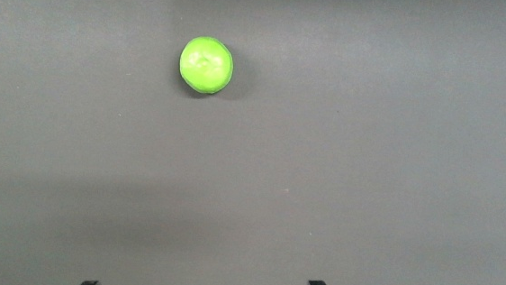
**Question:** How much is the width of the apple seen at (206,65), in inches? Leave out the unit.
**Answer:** 3.0

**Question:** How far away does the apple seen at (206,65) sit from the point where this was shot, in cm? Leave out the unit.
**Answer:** 46.2

